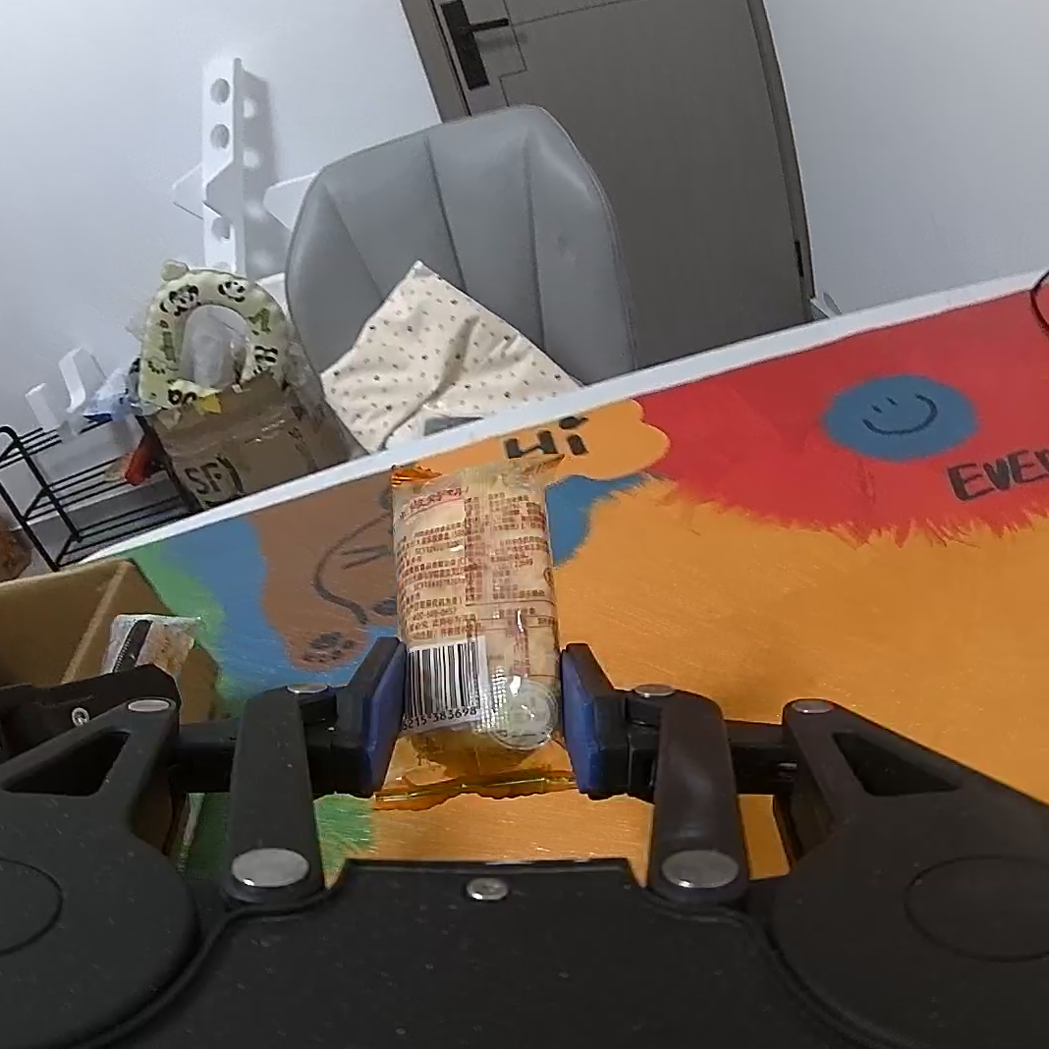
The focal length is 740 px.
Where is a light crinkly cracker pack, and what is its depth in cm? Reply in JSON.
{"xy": [474, 567], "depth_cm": 15.2}
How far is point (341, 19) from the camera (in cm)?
147.6
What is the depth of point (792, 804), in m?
0.080
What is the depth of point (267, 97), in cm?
156.5
